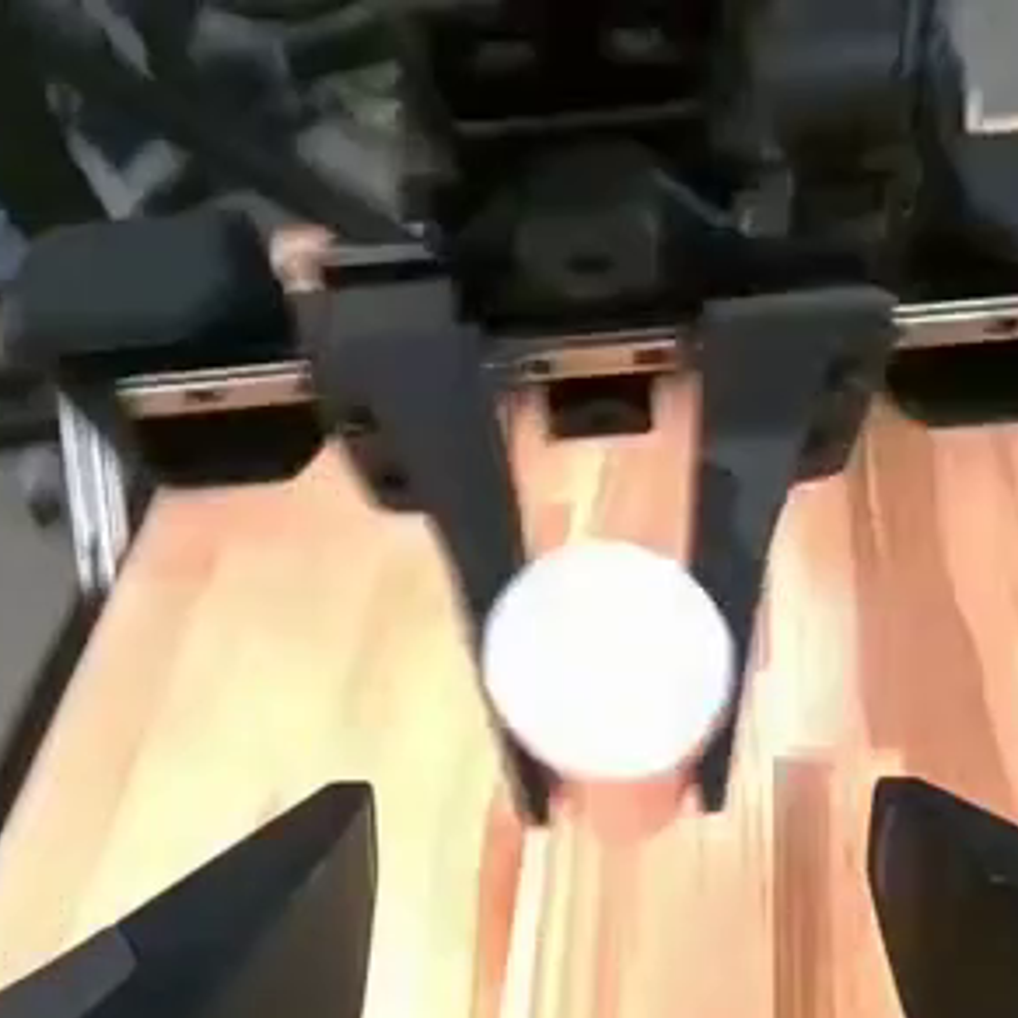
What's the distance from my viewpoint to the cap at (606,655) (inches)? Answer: 4.9 inches.
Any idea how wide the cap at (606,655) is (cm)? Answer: 2.8 centimeters wide.
